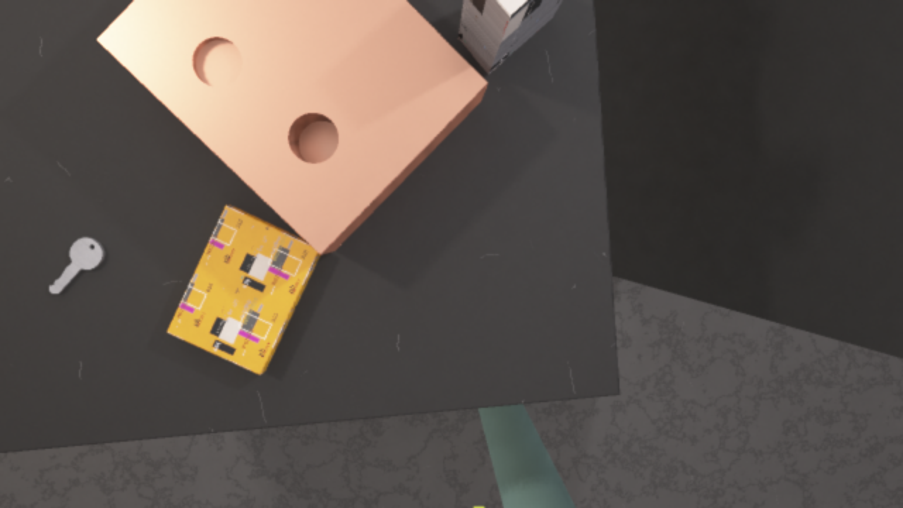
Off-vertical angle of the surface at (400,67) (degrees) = 90
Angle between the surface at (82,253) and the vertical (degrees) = 89
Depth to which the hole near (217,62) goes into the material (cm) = 0.6
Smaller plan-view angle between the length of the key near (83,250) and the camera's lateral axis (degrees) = 38
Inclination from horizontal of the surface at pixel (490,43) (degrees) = 90
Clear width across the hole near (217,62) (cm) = 3.3
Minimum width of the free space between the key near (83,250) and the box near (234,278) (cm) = 7.1
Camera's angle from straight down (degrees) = 4
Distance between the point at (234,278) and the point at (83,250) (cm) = 12.0
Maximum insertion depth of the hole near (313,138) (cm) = 3.0
